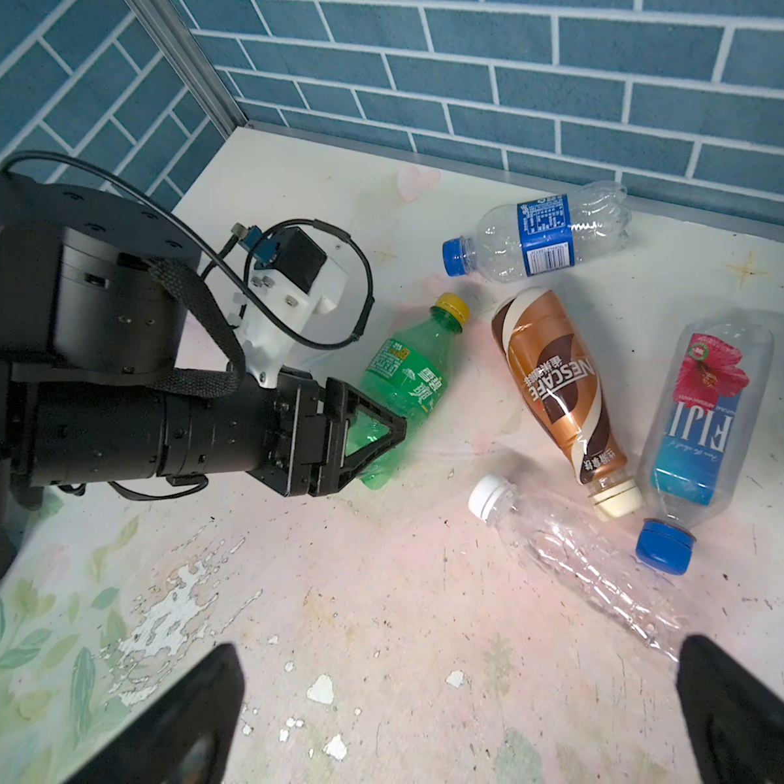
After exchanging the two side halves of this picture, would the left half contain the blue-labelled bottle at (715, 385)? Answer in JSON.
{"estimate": "yes"}
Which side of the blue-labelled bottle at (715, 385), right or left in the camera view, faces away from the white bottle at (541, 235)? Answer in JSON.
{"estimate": "right"}
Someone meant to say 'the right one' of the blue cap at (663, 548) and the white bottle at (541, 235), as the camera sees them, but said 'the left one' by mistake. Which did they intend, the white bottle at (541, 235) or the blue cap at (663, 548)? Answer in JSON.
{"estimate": "the blue cap"}
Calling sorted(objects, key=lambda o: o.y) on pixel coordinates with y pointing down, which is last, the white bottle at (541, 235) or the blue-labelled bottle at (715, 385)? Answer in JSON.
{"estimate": "the blue-labelled bottle"}
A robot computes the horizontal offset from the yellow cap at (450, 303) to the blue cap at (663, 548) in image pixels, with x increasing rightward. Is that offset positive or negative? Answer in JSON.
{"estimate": "positive"}
